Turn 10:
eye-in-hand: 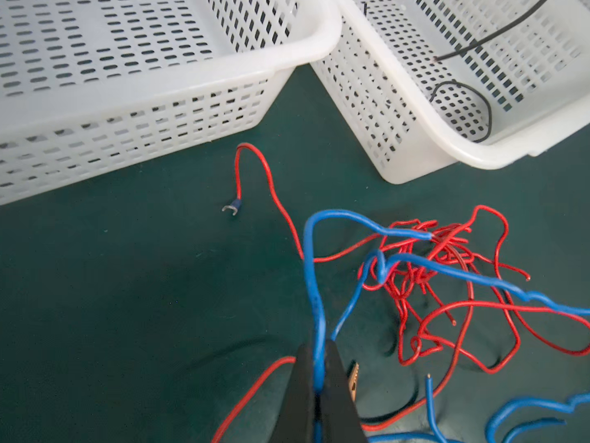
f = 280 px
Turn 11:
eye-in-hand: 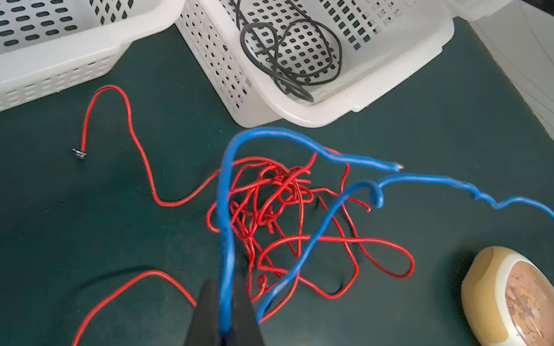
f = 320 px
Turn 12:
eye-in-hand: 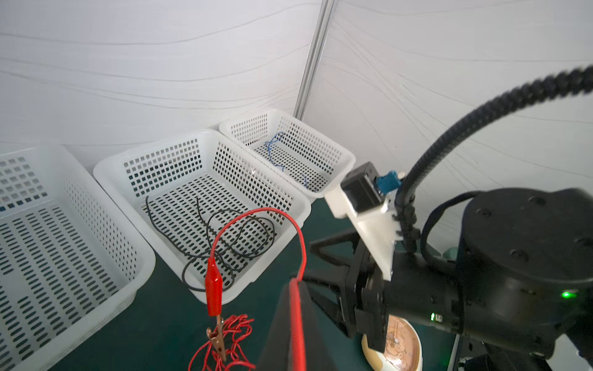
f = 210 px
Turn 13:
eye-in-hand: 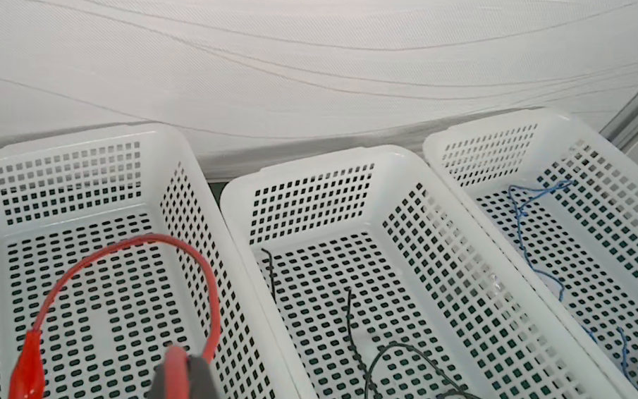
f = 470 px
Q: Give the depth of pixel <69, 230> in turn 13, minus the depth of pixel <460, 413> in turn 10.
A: 325 millimetres.
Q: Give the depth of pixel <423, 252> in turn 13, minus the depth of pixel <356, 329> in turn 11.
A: 324 millimetres.
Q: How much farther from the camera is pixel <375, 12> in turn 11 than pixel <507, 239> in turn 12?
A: 253 millimetres.
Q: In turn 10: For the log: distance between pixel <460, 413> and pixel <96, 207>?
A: 288 millimetres.
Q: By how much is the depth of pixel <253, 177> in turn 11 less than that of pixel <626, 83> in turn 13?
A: 508 millimetres.
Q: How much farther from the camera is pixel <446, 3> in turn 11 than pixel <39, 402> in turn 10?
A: 185 millimetres.
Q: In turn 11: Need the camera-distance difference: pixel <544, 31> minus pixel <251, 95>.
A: 353 millimetres.
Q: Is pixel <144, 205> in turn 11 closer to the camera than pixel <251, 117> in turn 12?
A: Yes.
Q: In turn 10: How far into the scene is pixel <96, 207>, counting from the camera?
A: 199 millimetres.
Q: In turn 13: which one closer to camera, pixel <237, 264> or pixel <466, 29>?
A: Pixel <237, 264>.
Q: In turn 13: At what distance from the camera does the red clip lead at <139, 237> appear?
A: 523 millimetres.
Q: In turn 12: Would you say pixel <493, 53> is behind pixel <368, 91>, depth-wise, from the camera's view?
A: No.
